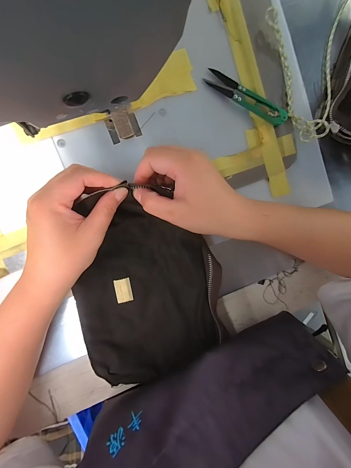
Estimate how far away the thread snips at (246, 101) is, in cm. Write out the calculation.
Opposite edges: (208, 70), (289, 118)
Physical size ≈ 11.0 cm
Size in pixels = sqrt((289 - 208)^2 + (118 - 70)^2) = 94 px
Focal length ≈ 220 px
Distance = focal length * physical size / size in pixels = 220 * 11.0 / 94 = 25.7 cm
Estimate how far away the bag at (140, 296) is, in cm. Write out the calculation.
Opposite edges: (125, 180), (125, 384)
Physical size ≈ 22.8 cm
Size in pixels = 384 - 180 = 204 px
Distance = focal length * physical size / size in pixels = 220 * 22.8 / 204 = 24.6 cm
